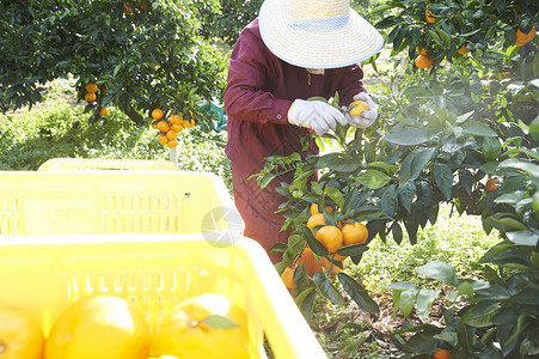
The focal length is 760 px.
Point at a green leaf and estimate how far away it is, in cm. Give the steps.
Position in the image: (408, 137)
Edges: (384, 138), (426, 135)
Size in pixels = √((426 - 384)² + (138 - 135)²) = 42 px
Physical size ≈ 9.9 cm
Distance from the camera = focal length · physical size / size in pixels = 760 · 9.9 / 42 = 179.1 cm
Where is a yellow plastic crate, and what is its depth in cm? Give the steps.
Position in the image: (105, 164)
Edges: (42, 164), (177, 166)
Size in pixels = √((177 - 42)² + (166 - 164)²) = 135 px
Physical size ≈ 45.6 cm
Distance from the camera = focal length · physical size / size in pixels = 760 · 45.6 / 135 = 256.7 cm
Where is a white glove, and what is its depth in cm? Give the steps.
Position in the image: (316, 115)
Edges: (288, 110), (347, 121)
Size in pixels = √((347 - 288)² + (121 - 110)²) = 60 px
Physical size ≈ 16.8 cm
Distance from the camera = focal length · physical size / size in pixels = 760 · 16.8 / 60 = 212.8 cm
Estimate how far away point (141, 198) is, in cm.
220.3
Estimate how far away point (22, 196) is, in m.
2.167
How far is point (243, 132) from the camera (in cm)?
259.5
